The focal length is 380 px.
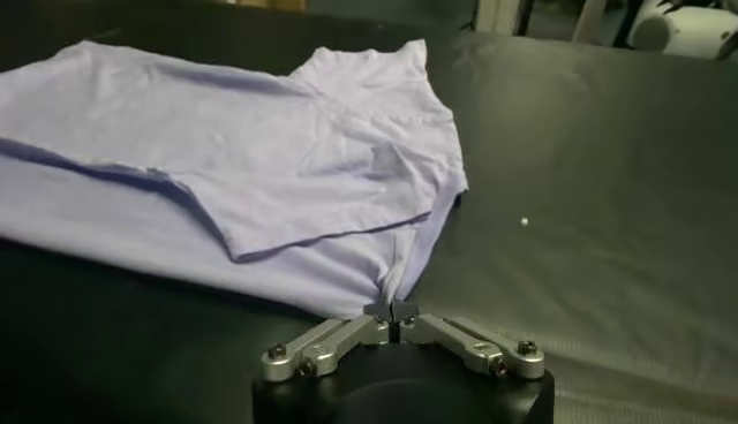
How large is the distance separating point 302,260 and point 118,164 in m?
0.191

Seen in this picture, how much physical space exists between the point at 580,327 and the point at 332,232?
0.583ft

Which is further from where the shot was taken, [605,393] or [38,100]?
[38,100]

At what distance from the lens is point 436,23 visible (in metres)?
2.701

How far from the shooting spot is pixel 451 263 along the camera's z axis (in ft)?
0.905

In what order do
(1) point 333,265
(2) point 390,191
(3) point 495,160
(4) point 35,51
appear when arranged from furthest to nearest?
(4) point 35,51 → (3) point 495,160 → (2) point 390,191 → (1) point 333,265

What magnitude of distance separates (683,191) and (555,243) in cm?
14.2

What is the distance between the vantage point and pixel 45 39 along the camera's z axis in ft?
1.813

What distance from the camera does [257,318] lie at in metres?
0.247

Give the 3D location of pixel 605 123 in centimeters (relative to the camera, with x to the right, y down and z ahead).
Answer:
(24.6, -10.0, 39.6)

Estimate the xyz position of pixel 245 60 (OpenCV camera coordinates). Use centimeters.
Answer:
(-16.9, -21.1, 50.3)

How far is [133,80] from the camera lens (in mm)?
454

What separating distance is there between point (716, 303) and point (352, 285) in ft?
0.800

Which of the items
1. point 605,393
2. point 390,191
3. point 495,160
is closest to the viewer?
point 605,393

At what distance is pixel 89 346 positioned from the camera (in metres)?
0.237

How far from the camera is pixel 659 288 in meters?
0.259

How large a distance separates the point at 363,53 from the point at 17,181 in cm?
38.1

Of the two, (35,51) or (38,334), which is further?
(35,51)

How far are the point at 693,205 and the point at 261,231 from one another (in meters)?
0.352

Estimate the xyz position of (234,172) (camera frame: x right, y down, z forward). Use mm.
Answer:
(-120, -41, 333)

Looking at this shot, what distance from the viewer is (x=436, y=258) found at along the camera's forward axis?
279 mm

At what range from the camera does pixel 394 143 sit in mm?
344
